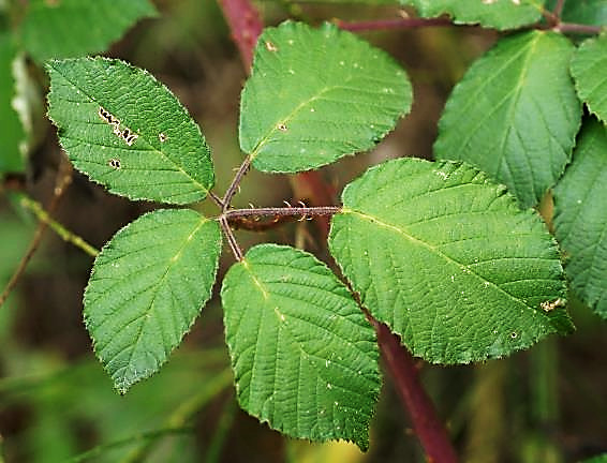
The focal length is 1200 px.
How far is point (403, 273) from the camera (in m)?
0.336
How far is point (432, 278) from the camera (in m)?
0.336
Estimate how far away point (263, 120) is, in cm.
35.7
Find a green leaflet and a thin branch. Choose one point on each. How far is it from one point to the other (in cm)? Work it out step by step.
Green leaflet: at (449, 262), depth: about 33.6 cm
Thin branch: at (283, 211), depth: about 34.1 cm
Gap across the image: about 4.9 cm
Depth gap = 34.1 - 33.6 = 0.5 cm
Total distance = sqrt(gap across the image^2 + depth gap^2) = sqrt(4.9^2 + 0.5^2) = 4.9 cm
